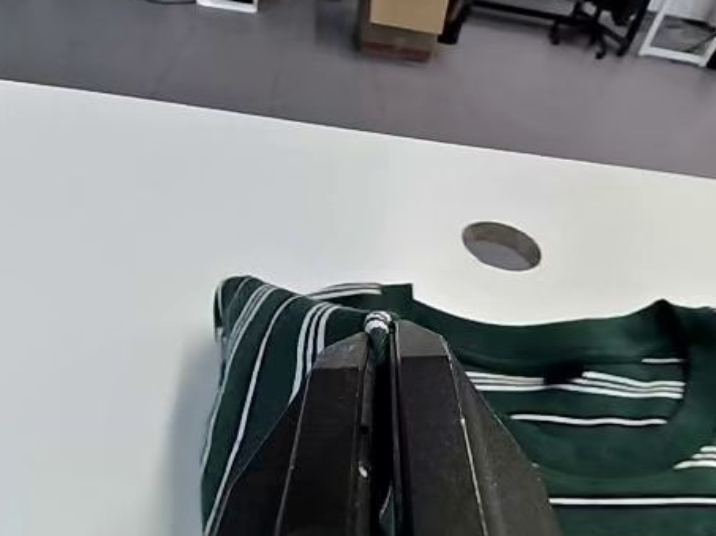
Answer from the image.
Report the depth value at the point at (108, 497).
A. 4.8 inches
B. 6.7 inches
B. 6.7 inches
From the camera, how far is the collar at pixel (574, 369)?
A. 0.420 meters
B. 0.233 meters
B. 0.233 meters
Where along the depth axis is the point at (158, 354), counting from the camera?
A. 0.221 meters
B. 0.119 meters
A. 0.221 meters
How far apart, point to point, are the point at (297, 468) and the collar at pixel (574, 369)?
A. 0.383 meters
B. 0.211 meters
B. 0.211 meters
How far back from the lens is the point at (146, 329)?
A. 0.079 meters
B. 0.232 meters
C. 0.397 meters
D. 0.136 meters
B. 0.232 meters
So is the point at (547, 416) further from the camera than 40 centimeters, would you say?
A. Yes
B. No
B. No
